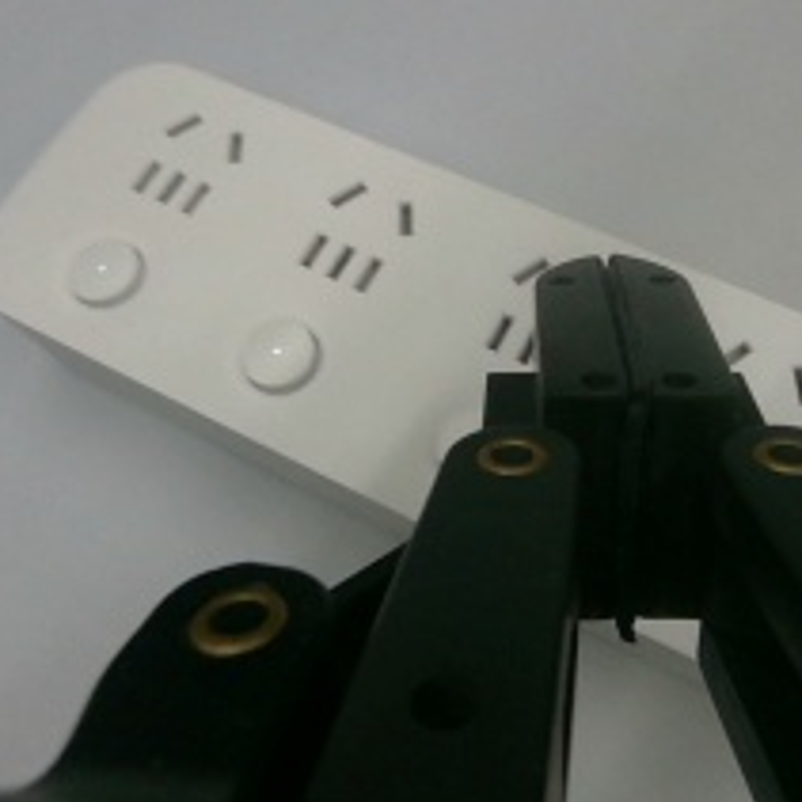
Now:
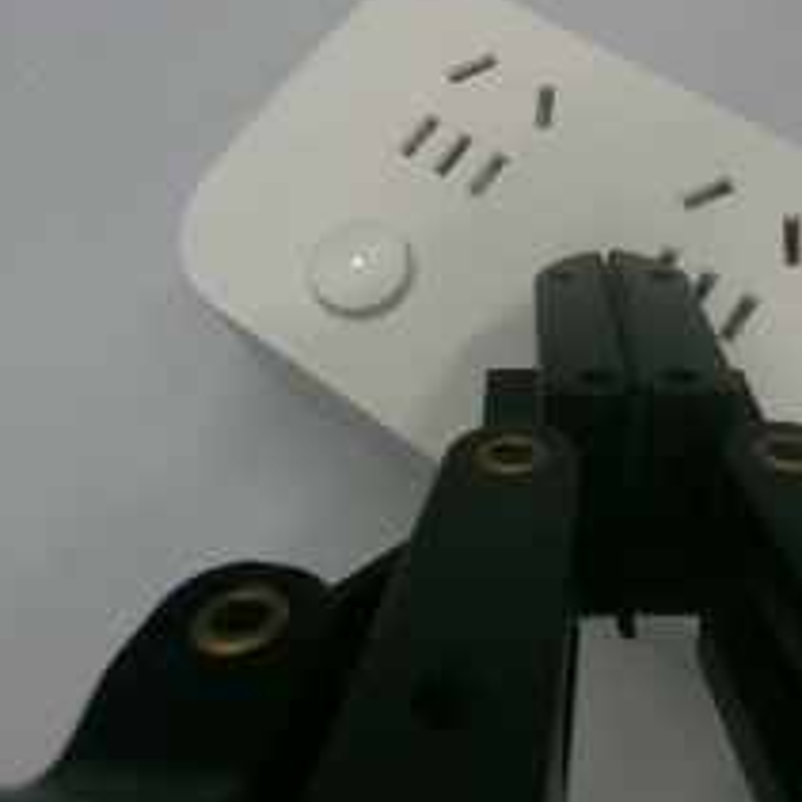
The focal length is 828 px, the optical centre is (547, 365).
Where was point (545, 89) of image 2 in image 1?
[236, 134]
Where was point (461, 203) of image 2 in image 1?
[179, 222]
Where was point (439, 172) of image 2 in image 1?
[161, 201]
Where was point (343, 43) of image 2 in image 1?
[89, 115]
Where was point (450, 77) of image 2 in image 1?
[168, 133]
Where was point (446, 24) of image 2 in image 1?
[165, 95]
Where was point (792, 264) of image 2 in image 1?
[410, 238]
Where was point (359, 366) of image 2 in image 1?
[107, 342]
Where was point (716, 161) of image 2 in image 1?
[357, 174]
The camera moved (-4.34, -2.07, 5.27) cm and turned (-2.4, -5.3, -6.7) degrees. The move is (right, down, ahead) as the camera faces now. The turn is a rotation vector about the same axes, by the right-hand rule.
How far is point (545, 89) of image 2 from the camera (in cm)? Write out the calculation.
In image 1: (236, 134)
Lens distortion: small
Corrected for the turn = (236, 134) rotated by (2.4, 5.3, 6.7) degrees = (347, 73)
Shift in x = 347 - 545 = -198 px
Pixels from centre = 347 - 547 = -200 px
Depth = (focal length * move right - pixels from centre * move ahead) / shift = (828 * (-4.34) - (-200) * 5.27) / (-198) = (-3593.52 - (-1054)) / (-198) = -2539.52 / (-198) = 12.8 cm
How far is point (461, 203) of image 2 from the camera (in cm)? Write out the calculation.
In image 1: (179, 222)
Lens distortion: small
Corrected for the turn = (179, 222) rotated by (2.4, 5.3, 6.7) degrees = (285, 155)
Shift in x = 285 - 461 = -176 px
Pixels from centre = 285 - 547 = -262 px
Depth = (focal length * move right - pixels from centre * move ahead) / shift = (828 * (-4.34) - (-262) * 5.27) / (-176) = (-3593.52 - (-1380.74)) / (-176) = -2212.78 / (-176) = 12.6 cm
